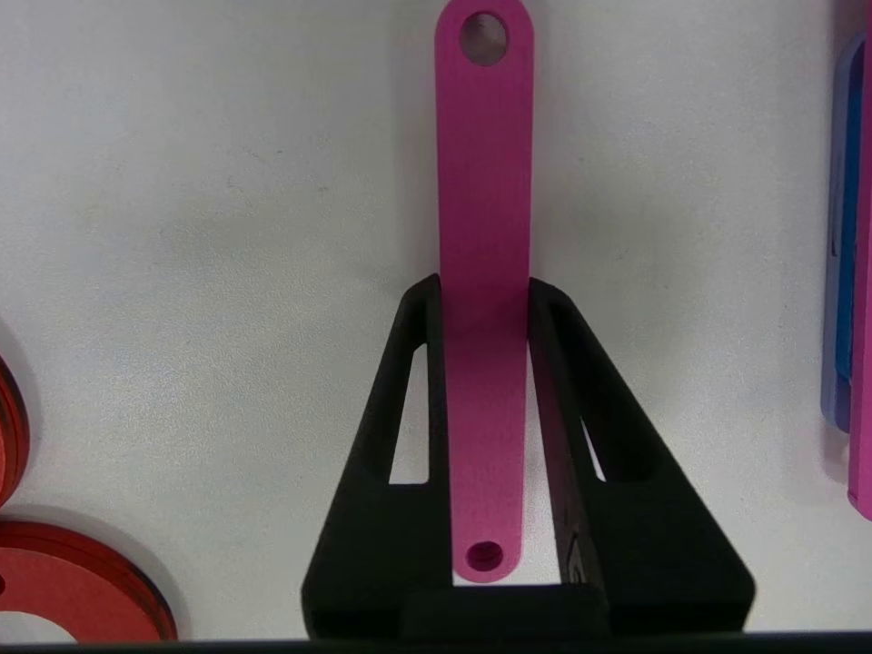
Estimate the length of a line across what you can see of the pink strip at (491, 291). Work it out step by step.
Actual size ≈ 1.6 cm
Endpoints: (442, 291), (527, 291)
Size in pixels = 527 - 442 = 85 px
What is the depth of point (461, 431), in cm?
12.2
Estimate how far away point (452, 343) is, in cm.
11.5
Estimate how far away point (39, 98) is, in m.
0.111
